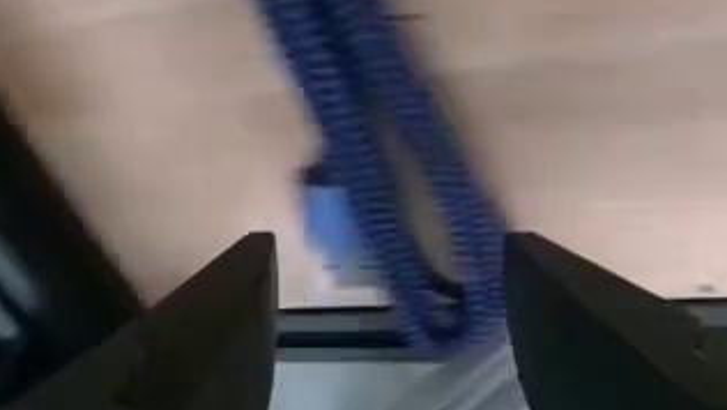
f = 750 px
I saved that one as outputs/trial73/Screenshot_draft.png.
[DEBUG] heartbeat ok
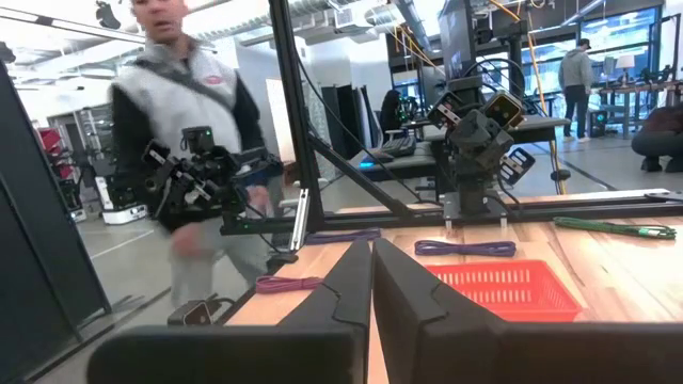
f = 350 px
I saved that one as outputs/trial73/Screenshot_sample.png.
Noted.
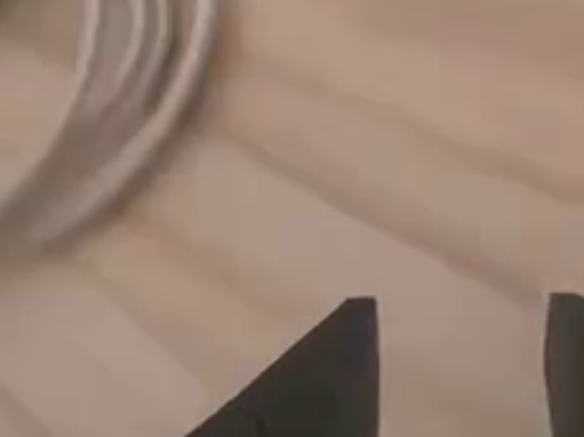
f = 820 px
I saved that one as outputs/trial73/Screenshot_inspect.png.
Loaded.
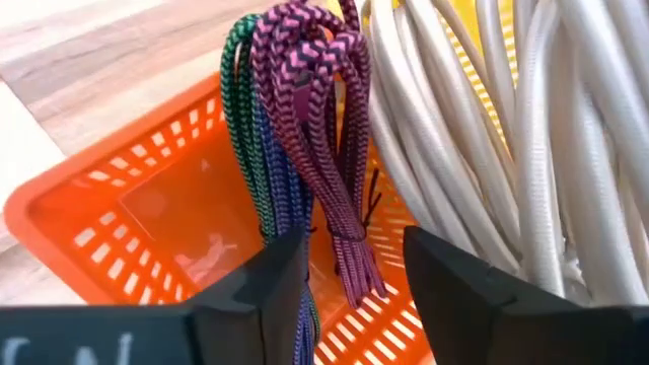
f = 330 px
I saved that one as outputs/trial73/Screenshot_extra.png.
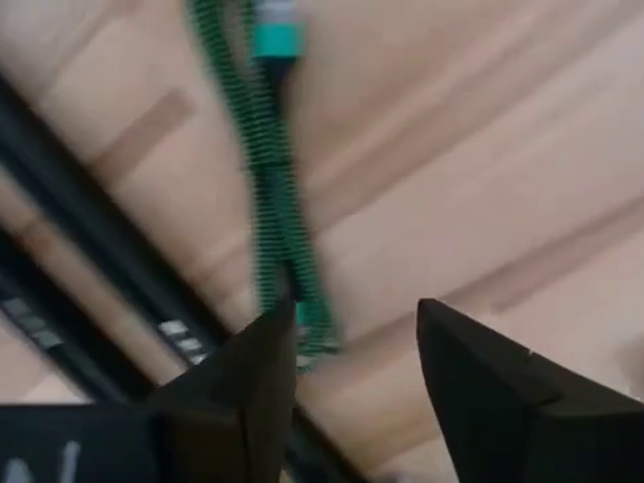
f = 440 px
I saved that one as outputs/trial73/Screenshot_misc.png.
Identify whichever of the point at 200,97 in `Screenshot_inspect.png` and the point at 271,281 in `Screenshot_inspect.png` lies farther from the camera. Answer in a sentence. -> Depth comparison of the point at 200,97 in `Screenshot_inspect.png` and the point at 271,281 in `Screenshot_inspect.png`: the farther is the point at 200,97 in `Screenshot_inspect.png`.
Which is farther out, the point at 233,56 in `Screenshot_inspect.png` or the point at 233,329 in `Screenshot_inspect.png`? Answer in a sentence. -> Checking the point at 233,56 in `Screenshot_inspect.png` against the point at 233,329 in `Screenshot_inspect.png`, the farther from the camera turns out to be the point at 233,56 in `Screenshot_inspect.png`.
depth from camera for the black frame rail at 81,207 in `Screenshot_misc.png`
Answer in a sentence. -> The black frame rail at 81,207 in `Screenshot_misc.png` sits 16.8 cm from the camera.
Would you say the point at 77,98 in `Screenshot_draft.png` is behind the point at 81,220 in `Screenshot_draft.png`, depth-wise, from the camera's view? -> No.
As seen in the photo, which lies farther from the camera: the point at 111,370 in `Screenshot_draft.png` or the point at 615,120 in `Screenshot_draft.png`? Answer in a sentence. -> Measured from the camera, the farther of the point at 111,370 in `Screenshot_draft.png` and the point at 615,120 in `Screenshot_draft.png` is the point at 615,120 in `Screenshot_draft.png`.
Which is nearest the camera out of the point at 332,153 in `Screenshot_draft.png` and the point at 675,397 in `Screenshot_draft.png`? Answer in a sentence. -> Checking the point at 332,153 in `Screenshot_draft.png` against the point at 675,397 in `Screenshot_draft.png`, the one with less depth is the point at 675,397 in `Screenshot_draft.png`.
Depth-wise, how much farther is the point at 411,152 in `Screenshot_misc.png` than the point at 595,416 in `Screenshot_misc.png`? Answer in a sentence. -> The point at 411,152 in `Screenshot_misc.png` sits deeper in the scene than the point at 595,416 in `Screenshot_misc.png`, by 11.3 cm.
